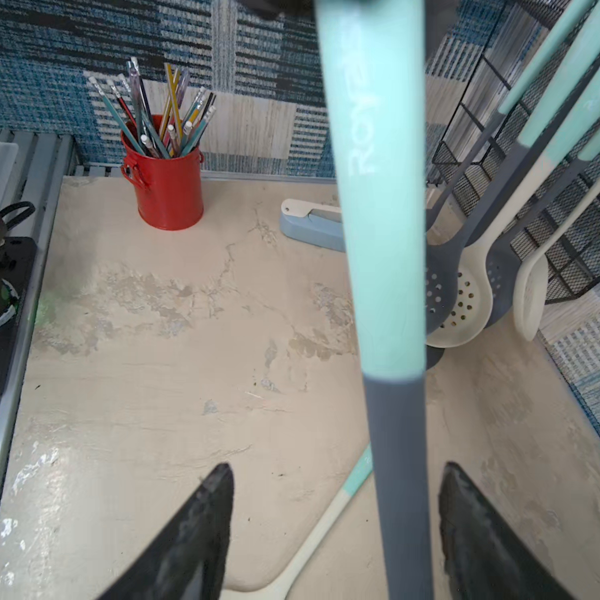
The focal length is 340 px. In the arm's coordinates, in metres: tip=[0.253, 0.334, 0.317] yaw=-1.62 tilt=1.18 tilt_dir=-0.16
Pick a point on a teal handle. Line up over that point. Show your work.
Teal handle: at (561, 80)
Going straight down, the gripper lands at: (339, 489)
Offset right in the image ≈ 0.143 m
Offset up in the image ≈ 0.241 m
Image right, in the arm's axes = (cos(yaw), sin(yaw)) = (cos(-1.62), sin(-1.62)) = (-0.049, -0.999)
Image up, in the arm's axes = (-sin(yaw), cos(yaw)) = (0.999, -0.049)
Move = offset right × image right + offset up × image up = 0.143 × (-0.049, -0.999) + 0.241 × (0.999, -0.049) = (0.234, -0.155) m
New position = tip + move = (0.253, 0.334) + (0.234, -0.155) = (0.487, 0.179) m
Length of the move = √(0.234² + (-0.155)²) = 0.281 m
Lined up to begin with (within 0.02 m)? 0.281 ≥ 0.02, so no
